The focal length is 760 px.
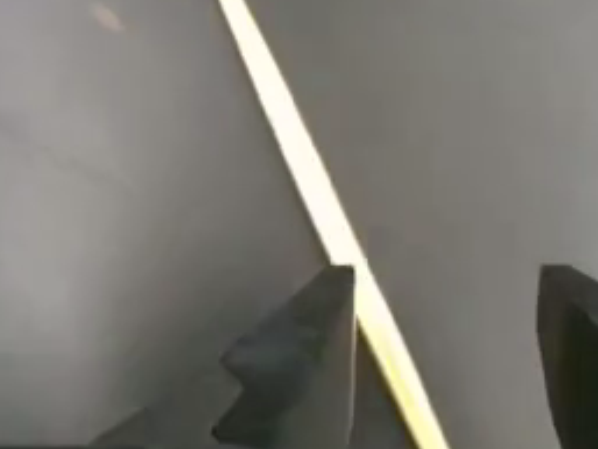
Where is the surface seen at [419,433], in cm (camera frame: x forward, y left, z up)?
(15.2, -2.4, -4.1)

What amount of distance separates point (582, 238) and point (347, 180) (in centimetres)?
5.5

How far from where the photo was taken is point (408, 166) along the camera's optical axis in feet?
0.53

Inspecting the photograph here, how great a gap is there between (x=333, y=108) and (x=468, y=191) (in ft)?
0.11

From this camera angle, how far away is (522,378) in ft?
0.52

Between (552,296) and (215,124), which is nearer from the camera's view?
(552,296)

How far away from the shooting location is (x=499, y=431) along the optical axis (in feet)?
0.51

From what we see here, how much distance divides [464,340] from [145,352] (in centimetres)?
6.4

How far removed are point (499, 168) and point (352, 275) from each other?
0.07 m

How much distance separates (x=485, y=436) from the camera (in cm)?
15.5

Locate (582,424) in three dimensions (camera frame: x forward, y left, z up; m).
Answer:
(0.087, -0.033, -0.023)

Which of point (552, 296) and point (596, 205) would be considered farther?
point (596, 205)

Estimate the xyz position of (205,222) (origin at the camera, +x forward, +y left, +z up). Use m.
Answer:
(0.152, 0.018, 0.001)

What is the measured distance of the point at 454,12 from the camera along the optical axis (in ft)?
0.55

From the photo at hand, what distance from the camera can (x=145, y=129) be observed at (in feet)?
0.50

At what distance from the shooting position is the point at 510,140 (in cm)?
16.5

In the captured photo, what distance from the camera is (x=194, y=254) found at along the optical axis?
0.495 feet

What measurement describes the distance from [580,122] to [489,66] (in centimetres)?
2.5

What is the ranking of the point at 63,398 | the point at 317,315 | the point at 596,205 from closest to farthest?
the point at 317,315 < the point at 63,398 < the point at 596,205

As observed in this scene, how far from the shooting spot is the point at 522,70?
6.60 inches

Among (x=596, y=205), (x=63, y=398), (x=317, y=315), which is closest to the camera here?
(x=317, y=315)

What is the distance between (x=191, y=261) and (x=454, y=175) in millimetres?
58

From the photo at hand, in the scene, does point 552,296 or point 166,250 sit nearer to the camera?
point 552,296
